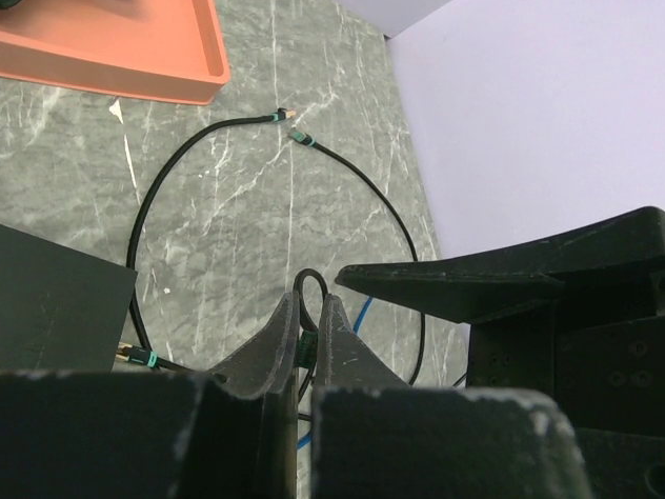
- Find how much deeper the spot at (464, 248) is than the spot at (192, 127) in this image. Answer in cm.
- 42.8 centimeters
- Does the spot at (629, 353) or the spot at (375, 228) sit farther from the camera?
- The spot at (375, 228)
- Need the camera-distance difference: the spot at (519, 165) minus the spot at (114, 181). Answer in cm.
- 42.3 centimeters
- Quick one: depth of the spot at (371, 432)? Answer in cm.
- 3.1 centimeters
